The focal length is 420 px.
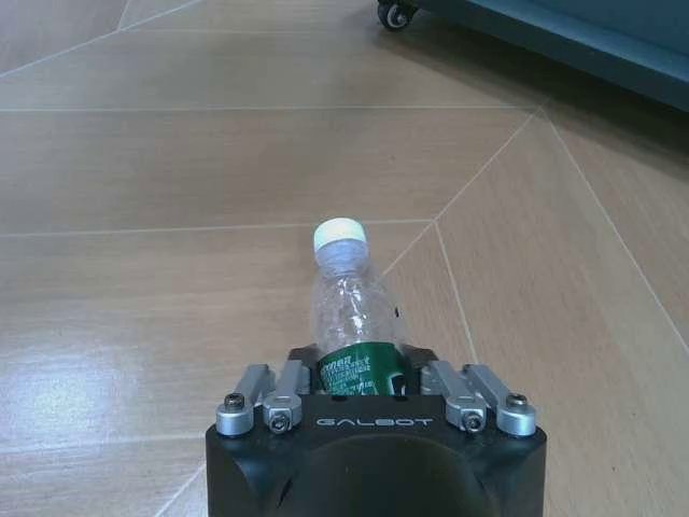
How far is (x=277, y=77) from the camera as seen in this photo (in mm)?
419

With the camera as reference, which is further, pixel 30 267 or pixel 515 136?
pixel 515 136

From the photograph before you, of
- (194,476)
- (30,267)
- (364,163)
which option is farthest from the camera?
(364,163)

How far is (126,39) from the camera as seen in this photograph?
44.1cm

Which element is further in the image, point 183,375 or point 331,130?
point 331,130

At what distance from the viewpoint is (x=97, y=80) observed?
39.8 centimetres

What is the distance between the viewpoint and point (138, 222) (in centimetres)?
30.4

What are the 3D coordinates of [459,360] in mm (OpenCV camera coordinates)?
(74, 61, 259)

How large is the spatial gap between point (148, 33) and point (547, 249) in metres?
0.453

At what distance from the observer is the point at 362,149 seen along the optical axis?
364mm

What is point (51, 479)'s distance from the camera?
0.209 m

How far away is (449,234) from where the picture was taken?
1.036 feet

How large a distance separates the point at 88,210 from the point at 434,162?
0.274 m

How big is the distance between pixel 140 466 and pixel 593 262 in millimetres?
321

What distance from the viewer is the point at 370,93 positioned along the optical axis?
41.2cm

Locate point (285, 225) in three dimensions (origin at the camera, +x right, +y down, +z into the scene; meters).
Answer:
(-0.039, -0.026, 0.312)

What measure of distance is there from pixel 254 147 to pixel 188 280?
138 millimetres

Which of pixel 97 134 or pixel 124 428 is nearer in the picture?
pixel 124 428

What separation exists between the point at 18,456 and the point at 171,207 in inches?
6.95

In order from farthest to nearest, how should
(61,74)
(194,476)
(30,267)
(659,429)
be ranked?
(61,74) → (30,267) → (659,429) → (194,476)

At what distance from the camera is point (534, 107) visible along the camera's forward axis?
0.411 metres

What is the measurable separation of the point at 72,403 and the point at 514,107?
1.416ft

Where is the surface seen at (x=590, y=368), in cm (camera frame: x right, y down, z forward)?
(15.6, 6.7, 26.1)
